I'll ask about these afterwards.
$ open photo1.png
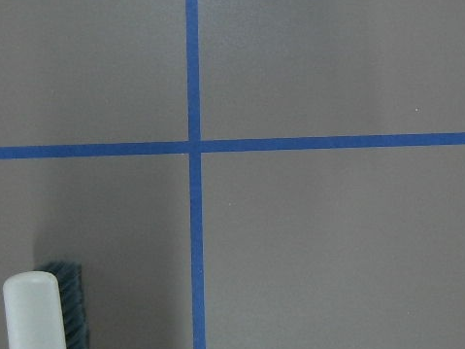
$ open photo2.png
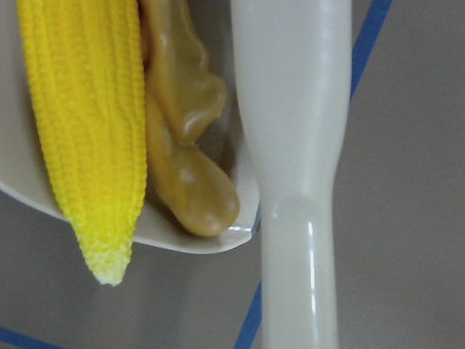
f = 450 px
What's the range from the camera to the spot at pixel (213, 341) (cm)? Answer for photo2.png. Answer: 29.0
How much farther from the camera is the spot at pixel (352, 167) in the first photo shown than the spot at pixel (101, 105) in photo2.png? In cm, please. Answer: 15.9
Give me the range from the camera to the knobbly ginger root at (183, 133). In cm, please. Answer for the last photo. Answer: 22.0
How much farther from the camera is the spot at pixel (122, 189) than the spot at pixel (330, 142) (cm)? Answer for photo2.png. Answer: 7.7
